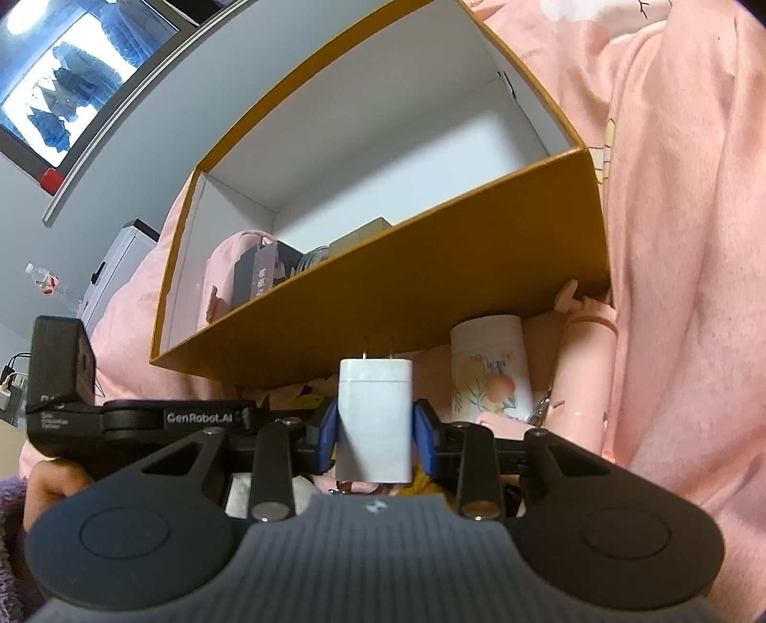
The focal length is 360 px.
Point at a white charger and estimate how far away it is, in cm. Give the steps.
Position in the image: (375, 422)
Endpoints: (373, 482), (375, 359)
Span in the image = sqrt((375 - 373)**2 + (482 - 359)**2) = 123 px
Real span ~ 4.8 cm
Depth = focal length * real span / span in the image = 360 * 4.8 / 123 = 14.0 cm
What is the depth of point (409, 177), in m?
0.282
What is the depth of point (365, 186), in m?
0.313
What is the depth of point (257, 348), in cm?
21.8
